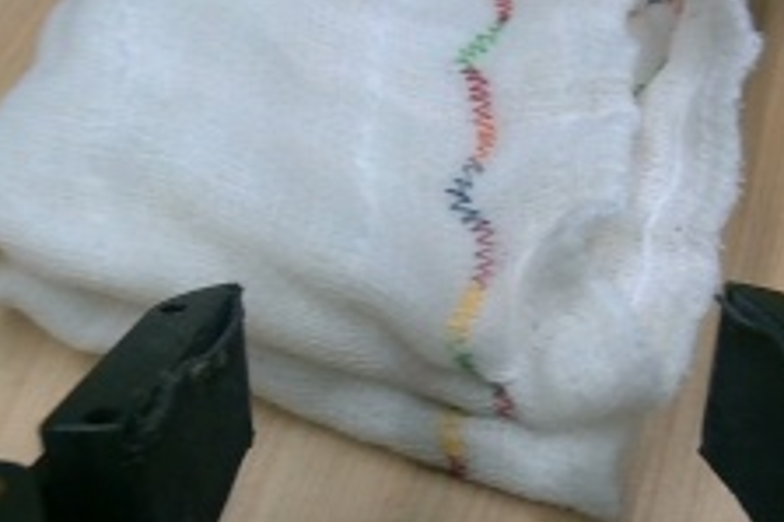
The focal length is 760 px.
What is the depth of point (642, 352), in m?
0.122
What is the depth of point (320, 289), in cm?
12.7
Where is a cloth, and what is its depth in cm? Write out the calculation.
Pixel: (400, 131)
Endpoints: (48, 23), (714, 248)
Apparent span = √((714 - 48)² + (248 - 23)²) = 703 px
True span ≈ 13.5 cm
Distance from the camera = focal length × true span / apparent span = 760 × 13.5 / 703 = 14.6 cm
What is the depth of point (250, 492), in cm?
13.7
